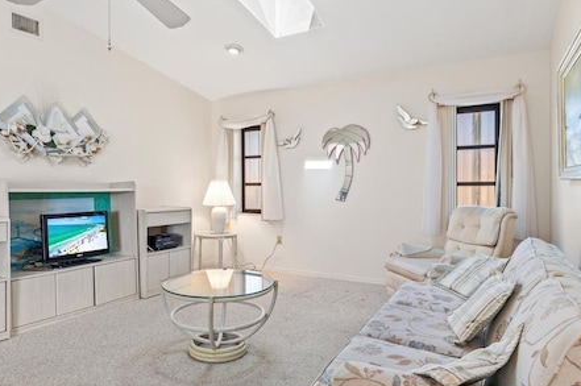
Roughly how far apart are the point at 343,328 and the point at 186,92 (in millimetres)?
3662

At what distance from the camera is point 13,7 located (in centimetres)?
347

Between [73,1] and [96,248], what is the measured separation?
7.58 feet

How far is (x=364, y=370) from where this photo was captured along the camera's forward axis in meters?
1.27

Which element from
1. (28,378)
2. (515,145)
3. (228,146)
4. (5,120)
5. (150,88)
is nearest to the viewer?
(28,378)

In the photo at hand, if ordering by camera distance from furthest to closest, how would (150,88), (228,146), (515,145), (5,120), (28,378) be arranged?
(228,146) → (150,88) → (515,145) → (5,120) → (28,378)

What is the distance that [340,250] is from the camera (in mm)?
5013

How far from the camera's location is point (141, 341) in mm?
2950

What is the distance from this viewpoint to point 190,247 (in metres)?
4.77

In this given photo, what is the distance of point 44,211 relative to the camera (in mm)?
3752

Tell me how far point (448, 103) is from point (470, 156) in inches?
23.2

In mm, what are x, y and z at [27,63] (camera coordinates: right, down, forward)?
(-2416, -1184, 3585)

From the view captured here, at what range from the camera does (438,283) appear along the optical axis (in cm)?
299

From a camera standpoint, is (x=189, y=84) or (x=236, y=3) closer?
(x=236, y=3)

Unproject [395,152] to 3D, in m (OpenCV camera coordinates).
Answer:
(1.15, -0.45, 4.70)

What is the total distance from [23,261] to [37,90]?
159cm

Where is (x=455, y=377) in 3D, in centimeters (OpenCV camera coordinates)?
(45, 51, 118)

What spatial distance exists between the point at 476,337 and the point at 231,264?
13.0 feet

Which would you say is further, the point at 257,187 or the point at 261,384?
the point at 257,187

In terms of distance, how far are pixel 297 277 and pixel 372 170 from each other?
157 centimetres

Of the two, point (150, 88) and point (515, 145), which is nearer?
point (515, 145)

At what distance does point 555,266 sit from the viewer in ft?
6.17

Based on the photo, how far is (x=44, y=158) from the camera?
12.2ft
